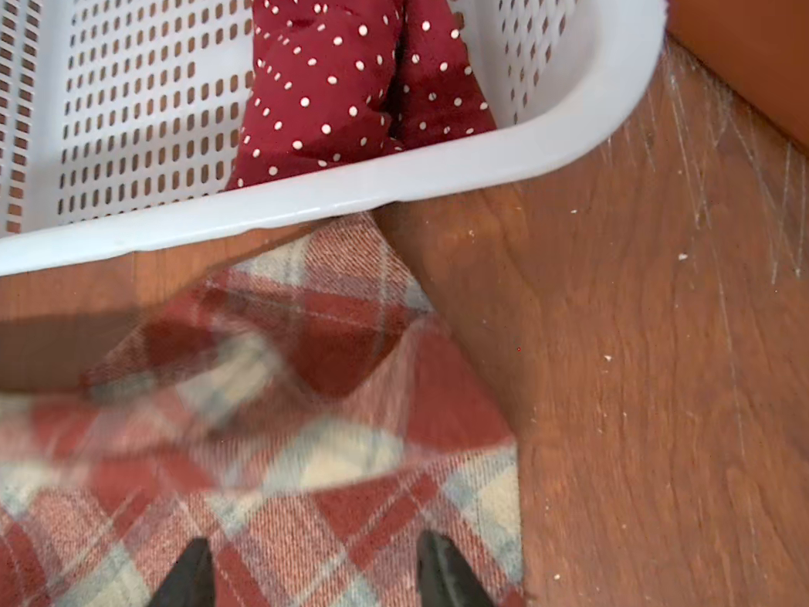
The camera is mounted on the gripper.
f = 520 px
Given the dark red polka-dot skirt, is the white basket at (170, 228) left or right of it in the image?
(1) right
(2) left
2
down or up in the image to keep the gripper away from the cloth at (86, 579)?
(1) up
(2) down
1
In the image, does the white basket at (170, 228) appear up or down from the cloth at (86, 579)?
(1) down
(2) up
2
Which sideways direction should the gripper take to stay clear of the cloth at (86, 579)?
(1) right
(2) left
1
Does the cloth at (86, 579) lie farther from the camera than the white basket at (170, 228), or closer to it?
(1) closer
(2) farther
2
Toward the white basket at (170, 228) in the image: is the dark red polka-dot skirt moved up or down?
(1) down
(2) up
1
